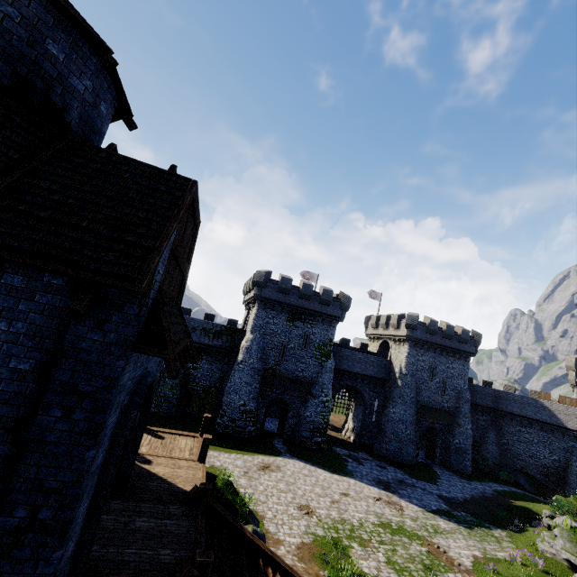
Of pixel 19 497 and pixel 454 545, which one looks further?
pixel 454 545

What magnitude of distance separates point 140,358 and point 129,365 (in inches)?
45.8

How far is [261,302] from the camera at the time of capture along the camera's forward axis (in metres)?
32.0

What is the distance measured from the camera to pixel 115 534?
23.7 feet

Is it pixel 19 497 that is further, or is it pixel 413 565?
pixel 413 565

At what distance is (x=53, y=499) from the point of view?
4.57 m

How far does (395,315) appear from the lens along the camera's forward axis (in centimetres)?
3894

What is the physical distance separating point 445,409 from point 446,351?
7.28m

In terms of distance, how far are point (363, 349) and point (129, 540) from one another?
3836 cm

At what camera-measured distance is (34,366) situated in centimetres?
488

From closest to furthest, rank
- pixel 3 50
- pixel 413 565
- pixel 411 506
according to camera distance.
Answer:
pixel 3 50
pixel 413 565
pixel 411 506

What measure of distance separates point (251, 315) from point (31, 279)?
94.4 ft

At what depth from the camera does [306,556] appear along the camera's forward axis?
45.1ft

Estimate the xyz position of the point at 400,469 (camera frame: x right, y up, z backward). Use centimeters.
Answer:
(1184, -1907, -3044)

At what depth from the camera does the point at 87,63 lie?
7.47 metres

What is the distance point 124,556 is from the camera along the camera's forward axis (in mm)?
6645

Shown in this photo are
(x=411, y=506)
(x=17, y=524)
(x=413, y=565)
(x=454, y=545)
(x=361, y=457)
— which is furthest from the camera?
(x=361, y=457)

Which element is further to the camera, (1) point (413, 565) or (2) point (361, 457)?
(2) point (361, 457)

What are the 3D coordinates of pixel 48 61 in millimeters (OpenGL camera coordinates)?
(-5540, 5228, -6652)

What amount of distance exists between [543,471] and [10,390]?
51145 millimetres

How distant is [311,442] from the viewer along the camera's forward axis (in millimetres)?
30609

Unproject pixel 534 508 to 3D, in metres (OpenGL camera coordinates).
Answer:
(22.42, -20.12, -26.33)

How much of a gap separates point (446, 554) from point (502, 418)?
29893mm
